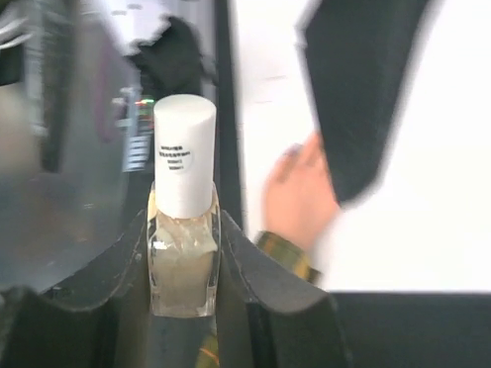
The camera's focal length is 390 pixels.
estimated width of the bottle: 20 millimeters
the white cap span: 33 millimeters
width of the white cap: 15 millimeters
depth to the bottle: 107 millimeters
